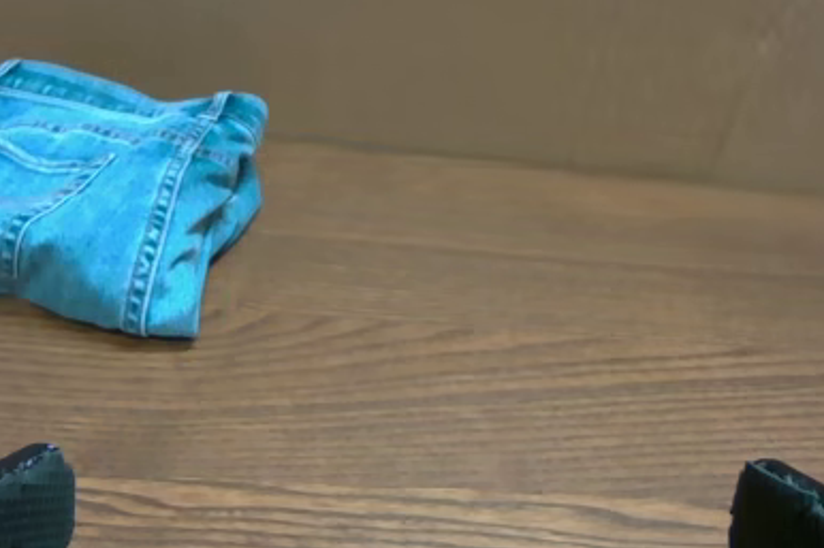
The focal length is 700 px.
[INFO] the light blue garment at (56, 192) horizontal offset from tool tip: left: 19 centimeters
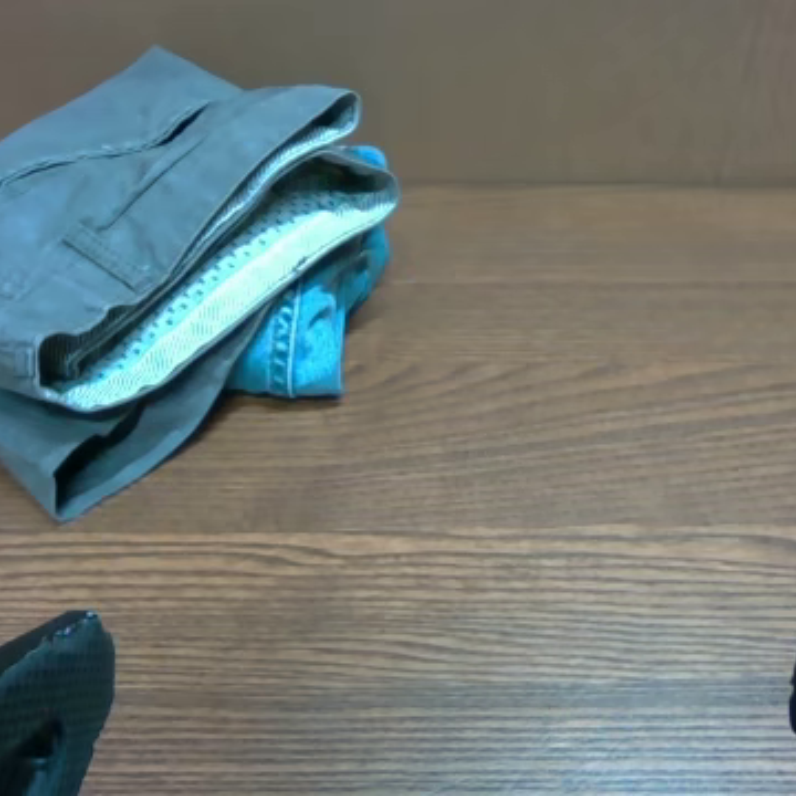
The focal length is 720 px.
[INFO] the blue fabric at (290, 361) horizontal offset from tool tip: left: 8 centimeters
